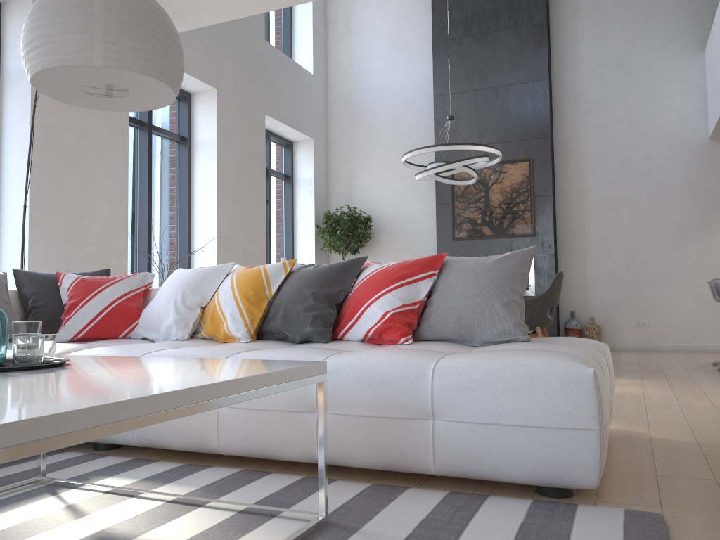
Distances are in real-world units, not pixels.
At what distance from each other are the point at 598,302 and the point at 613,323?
30cm

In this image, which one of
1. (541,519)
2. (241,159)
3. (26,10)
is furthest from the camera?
(241,159)

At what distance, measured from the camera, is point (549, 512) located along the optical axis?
5.72ft

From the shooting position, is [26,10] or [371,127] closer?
[26,10]

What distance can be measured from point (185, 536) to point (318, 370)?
1.76 feet

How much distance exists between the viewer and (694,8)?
749 cm

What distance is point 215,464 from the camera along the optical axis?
239cm

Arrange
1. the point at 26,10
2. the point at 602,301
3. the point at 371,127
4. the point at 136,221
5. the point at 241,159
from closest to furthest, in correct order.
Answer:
1. the point at 26,10
2. the point at 136,221
3. the point at 241,159
4. the point at 602,301
5. the point at 371,127

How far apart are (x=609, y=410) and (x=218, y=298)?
1.86 metres

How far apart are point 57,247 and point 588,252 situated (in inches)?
237

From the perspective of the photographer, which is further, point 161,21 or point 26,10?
point 26,10

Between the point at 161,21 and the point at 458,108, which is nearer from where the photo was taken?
the point at 161,21

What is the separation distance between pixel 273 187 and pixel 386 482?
7.05 metres

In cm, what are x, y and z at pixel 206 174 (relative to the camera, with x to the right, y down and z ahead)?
(-169, -105, 684)

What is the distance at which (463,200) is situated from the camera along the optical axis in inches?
321

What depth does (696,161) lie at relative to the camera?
7.40 metres

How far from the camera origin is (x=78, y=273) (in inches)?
144

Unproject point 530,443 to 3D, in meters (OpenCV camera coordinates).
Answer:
(0.51, 0.51, 1.85)

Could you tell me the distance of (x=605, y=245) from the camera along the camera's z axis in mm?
7750

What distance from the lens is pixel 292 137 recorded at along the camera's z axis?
29.0 ft

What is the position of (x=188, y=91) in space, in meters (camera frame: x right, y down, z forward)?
(-1.90, -1.98, 6.91)

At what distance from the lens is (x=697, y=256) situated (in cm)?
735

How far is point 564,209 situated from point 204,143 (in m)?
4.51
